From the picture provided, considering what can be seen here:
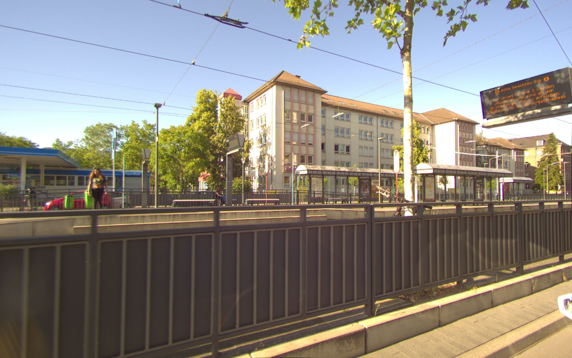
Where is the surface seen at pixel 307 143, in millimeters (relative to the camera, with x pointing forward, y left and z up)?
(47725, -3126, 5852)

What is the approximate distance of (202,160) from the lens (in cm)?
3860

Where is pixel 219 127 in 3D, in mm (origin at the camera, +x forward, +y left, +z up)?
(42830, 10085, 7468)

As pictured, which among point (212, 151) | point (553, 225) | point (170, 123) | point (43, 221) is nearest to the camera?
point (553, 225)

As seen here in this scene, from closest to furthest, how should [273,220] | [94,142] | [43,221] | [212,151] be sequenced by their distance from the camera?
[43,221] < [273,220] < [212,151] < [94,142]

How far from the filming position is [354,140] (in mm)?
60223

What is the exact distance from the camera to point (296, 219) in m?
13.2

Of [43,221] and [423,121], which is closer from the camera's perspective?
[43,221]

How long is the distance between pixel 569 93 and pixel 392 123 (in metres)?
63.6

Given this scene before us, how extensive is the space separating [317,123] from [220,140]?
52.4 feet

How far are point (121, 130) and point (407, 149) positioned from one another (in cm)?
8751

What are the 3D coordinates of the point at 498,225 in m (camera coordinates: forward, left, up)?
(3.83, -2.75, -0.56)

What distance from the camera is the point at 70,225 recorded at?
30.6 feet

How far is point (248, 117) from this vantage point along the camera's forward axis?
53976 mm

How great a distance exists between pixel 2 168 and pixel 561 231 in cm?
4902

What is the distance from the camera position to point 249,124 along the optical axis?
53348 millimetres

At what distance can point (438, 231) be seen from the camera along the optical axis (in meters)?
3.22

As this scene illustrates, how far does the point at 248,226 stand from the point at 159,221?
124 inches

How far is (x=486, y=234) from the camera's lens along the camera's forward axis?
374 cm

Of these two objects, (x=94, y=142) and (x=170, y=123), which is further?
(x=94, y=142)

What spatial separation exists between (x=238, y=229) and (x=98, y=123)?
263ft

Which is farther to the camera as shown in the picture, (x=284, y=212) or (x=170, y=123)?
(x=170, y=123)

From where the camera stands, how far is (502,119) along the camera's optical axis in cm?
672
